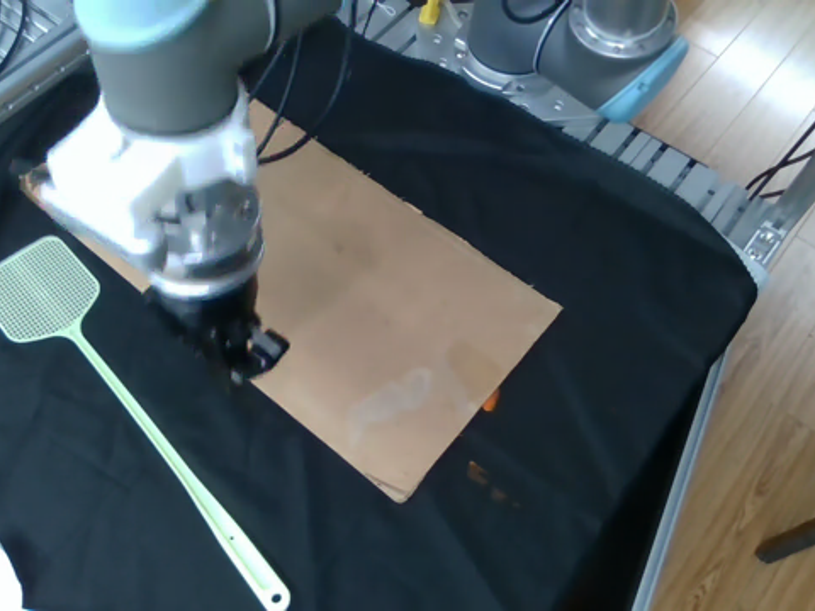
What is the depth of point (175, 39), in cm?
38.1
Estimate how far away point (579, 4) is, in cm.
85.1
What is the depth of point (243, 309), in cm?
56.8
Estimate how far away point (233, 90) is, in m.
0.435
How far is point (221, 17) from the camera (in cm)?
39.3
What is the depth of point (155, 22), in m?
0.371
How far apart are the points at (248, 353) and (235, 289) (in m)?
0.106
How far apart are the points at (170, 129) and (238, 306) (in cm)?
16.9
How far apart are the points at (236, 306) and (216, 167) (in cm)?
13.2
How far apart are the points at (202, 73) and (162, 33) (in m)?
0.034
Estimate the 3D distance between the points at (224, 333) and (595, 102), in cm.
54.8
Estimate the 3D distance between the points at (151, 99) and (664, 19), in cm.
60.6
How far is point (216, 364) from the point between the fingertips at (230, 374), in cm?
1.5
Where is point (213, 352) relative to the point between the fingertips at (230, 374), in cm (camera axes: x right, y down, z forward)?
-1.2, -2.0, -1.7
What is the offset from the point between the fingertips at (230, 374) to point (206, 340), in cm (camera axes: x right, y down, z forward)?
-1.4, -3.1, -3.4
